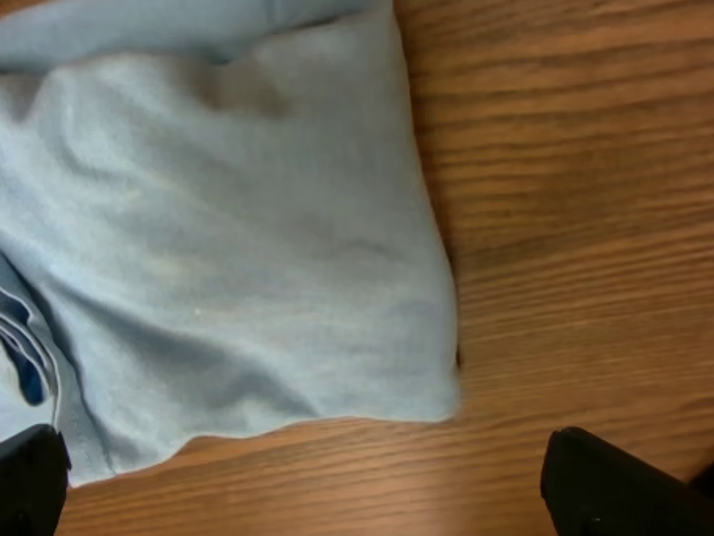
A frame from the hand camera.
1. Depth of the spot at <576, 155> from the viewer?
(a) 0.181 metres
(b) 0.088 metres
a
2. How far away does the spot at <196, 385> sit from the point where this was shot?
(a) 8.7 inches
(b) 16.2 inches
a
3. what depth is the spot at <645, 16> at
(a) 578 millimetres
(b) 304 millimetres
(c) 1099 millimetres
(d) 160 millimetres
d
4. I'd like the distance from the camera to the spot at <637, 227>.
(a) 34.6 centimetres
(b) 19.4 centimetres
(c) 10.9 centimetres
b
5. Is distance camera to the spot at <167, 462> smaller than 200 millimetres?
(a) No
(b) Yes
a
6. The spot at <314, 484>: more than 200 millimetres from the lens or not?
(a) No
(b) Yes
b
